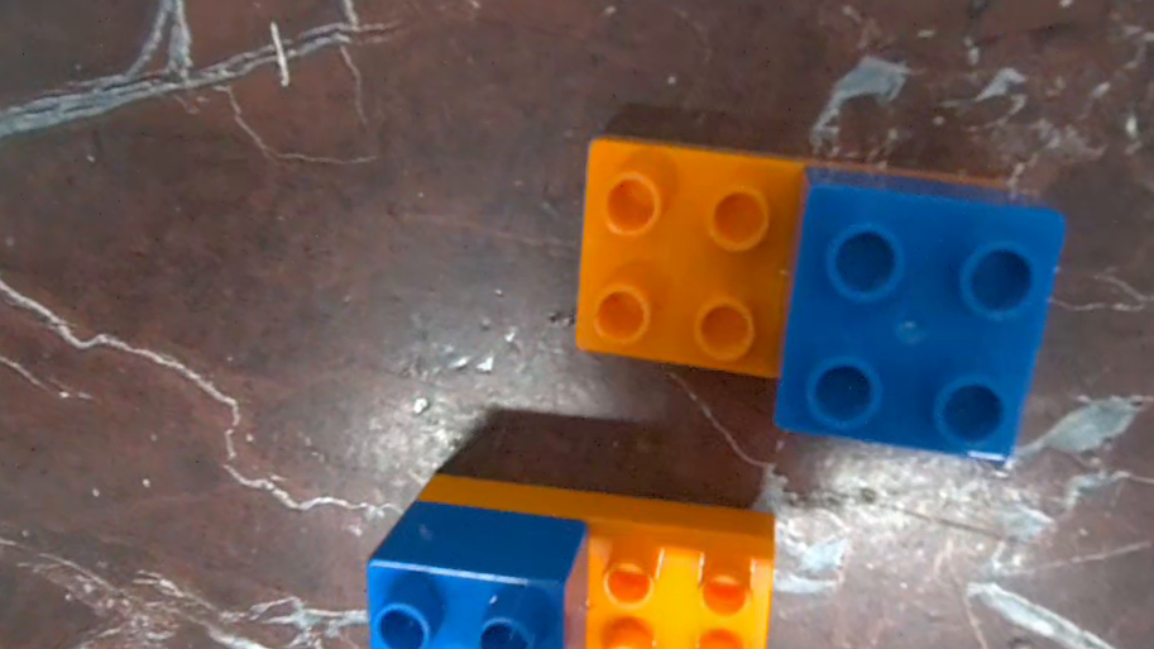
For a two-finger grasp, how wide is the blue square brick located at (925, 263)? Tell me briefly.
I'd say 0.032 m.
